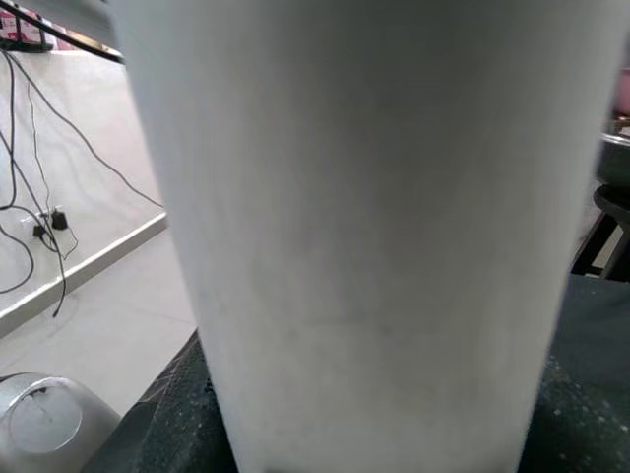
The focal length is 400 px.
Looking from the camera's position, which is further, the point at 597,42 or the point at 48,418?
the point at 48,418

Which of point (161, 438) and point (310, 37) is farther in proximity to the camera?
point (161, 438)

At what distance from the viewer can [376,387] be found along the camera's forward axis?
0.053m

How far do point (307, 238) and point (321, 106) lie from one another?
0.048 feet

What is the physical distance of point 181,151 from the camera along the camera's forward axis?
48 mm

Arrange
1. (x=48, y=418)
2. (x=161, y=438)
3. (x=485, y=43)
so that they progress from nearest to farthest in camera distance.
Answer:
(x=485, y=43) < (x=161, y=438) < (x=48, y=418)

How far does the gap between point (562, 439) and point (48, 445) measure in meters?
0.425

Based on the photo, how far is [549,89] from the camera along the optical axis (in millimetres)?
40

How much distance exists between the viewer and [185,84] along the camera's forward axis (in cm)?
4.3

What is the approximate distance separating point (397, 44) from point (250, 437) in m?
0.057

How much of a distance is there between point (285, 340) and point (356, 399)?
0.043 ft

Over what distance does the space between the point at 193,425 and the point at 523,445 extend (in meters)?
0.051

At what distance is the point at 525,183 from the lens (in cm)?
4.4

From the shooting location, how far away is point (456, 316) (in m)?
0.049

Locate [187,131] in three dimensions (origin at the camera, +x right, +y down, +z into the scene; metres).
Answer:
(-0.015, -0.012, 0.046)

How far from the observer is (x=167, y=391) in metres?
0.066

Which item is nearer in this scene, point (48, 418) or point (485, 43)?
point (485, 43)

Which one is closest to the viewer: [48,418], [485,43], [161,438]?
[485,43]

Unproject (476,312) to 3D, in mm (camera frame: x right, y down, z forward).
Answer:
(20, 10, 49)

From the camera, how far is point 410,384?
0.174 ft

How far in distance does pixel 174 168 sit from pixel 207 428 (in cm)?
4.0

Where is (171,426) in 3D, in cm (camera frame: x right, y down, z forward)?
(-2.2, 2.9, 6.0)

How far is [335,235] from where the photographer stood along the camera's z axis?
45 millimetres
